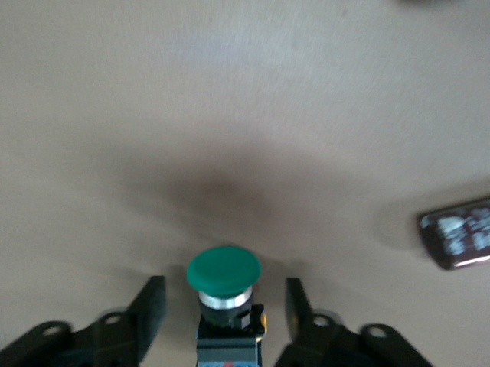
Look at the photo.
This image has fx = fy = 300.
### What would you say the width of the green button at 225,271 is (cm)? Reply in plain English.
Approximately 4 centimetres.

### Find the distance between the green button at 225,271 and the camera. Report lengths in cm. Reply in plain English.
It's about 15 centimetres away.

